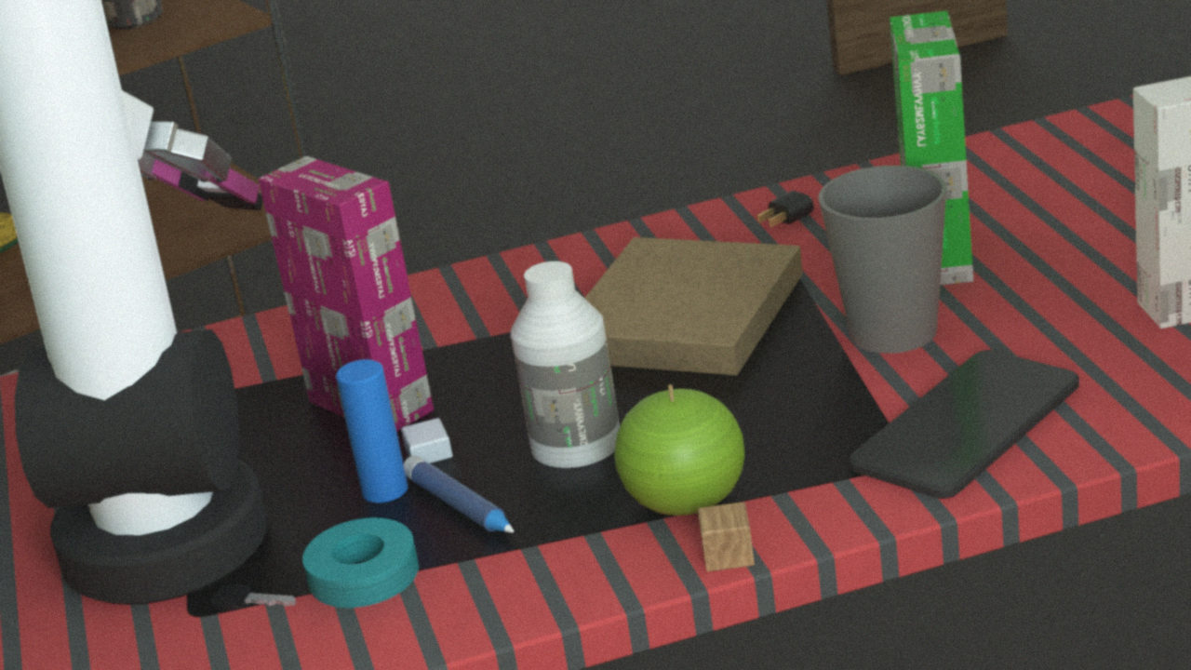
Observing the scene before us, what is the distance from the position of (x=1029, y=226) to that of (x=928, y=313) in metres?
0.189

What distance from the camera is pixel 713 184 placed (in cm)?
353.5

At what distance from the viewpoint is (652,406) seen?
127.4 cm

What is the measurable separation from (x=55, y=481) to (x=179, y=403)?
93 millimetres

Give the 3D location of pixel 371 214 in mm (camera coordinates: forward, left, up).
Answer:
(1370, 144, 78)

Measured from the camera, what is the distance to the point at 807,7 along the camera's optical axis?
4.221 metres

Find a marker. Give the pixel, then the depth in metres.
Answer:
(456, 494), 1.326 metres

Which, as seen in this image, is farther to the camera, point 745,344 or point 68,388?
point 745,344

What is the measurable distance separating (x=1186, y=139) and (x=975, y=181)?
313mm

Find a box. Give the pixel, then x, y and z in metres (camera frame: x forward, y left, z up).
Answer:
[345, 282], at (1.383, 0.162, 0.034)

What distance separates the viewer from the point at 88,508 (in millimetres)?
1331

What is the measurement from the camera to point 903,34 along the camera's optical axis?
4.846 ft

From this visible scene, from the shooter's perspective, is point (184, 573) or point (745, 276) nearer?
point (184, 573)

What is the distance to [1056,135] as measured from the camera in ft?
5.623

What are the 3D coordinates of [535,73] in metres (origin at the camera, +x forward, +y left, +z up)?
(4.108, 0.116, 0.506)

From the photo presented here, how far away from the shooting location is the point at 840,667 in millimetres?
2350

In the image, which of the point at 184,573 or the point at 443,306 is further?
the point at 443,306

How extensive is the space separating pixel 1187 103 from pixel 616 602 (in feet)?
1.592

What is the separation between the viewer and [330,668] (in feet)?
3.960
